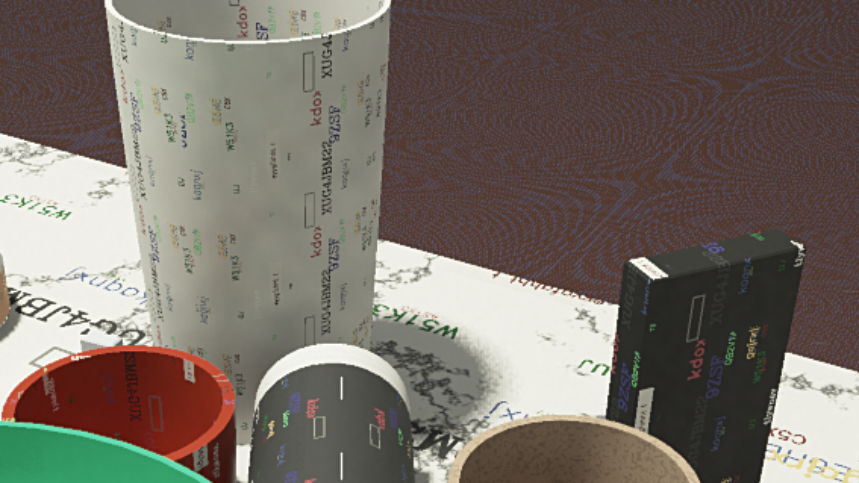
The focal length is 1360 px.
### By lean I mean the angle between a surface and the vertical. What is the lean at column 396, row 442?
40°

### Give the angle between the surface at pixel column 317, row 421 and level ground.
9°

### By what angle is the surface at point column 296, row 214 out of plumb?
2°

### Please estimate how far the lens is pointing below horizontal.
27°

